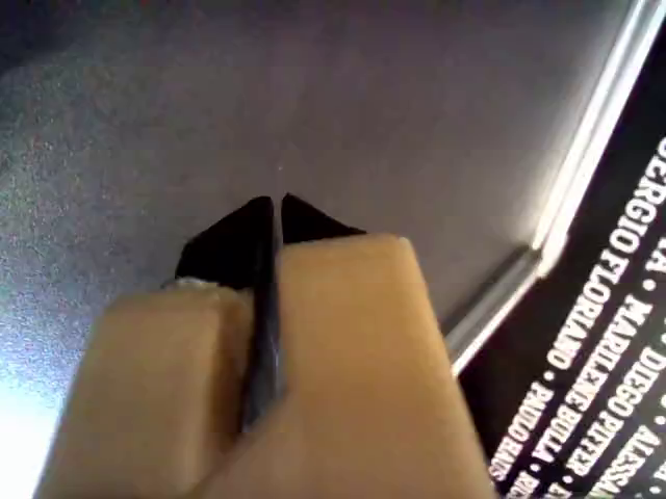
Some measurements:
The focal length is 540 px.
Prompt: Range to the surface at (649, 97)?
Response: 50.8 centimeters

